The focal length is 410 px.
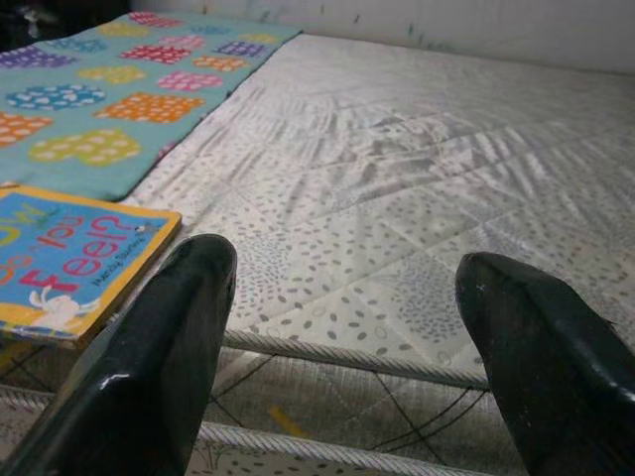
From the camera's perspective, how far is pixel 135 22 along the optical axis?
1113 millimetres

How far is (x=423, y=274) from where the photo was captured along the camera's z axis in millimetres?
355

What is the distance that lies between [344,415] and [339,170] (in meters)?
0.316

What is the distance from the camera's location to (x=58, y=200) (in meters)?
0.384

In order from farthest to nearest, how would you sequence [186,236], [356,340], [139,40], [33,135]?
[139,40] > [33,135] > [186,236] > [356,340]

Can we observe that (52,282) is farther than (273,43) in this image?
No

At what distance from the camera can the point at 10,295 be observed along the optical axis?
0.278 meters

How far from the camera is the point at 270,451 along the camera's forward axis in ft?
0.932

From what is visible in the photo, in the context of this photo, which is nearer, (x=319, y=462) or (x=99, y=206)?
(x=319, y=462)

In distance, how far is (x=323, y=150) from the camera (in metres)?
0.562

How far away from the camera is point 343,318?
303mm

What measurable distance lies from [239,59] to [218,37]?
8.99 inches

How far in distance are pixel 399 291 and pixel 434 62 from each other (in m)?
1.012

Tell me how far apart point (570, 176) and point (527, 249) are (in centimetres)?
24.9

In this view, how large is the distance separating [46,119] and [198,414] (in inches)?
24.95

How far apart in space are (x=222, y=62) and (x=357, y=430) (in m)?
0.847

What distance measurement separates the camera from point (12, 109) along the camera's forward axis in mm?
574

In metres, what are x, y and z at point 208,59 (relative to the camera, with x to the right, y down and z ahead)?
(-0.256, -0.400, 0.897)

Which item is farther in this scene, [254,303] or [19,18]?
[19,18]

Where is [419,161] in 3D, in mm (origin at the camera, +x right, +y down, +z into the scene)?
(133, -108, 562)

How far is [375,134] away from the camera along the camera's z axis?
633mm

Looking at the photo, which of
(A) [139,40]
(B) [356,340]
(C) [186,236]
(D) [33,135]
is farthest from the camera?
(A) [139,40]

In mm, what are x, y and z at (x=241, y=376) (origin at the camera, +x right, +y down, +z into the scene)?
(-55, 93, 273)
